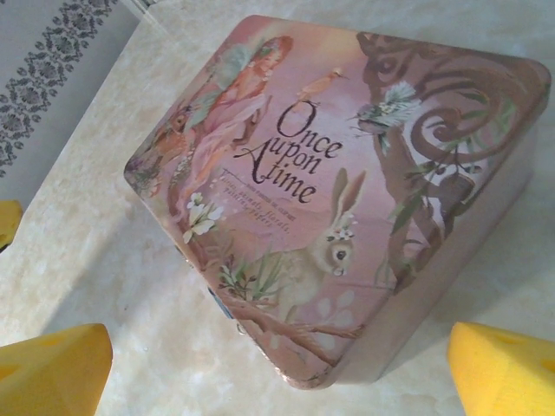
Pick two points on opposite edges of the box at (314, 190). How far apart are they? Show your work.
True span ≈ 17.7 cm
Edge pixels: (222, 308), (431, 43)
Span in the image = √((431 − 222)² + (308 − 43)²) = 337 px
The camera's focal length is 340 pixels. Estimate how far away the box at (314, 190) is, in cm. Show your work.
Depth = focal length × true span / span in the image = 340 × 17.7 / 337 = 17.9 cm
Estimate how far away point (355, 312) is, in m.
0.141
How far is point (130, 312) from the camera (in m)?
0.341
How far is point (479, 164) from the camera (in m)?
0.141
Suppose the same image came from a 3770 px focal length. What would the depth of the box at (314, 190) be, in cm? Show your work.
Depth = focal length × true span / span in the image = 3770 × 17.7 / 337 = 198.0 cm
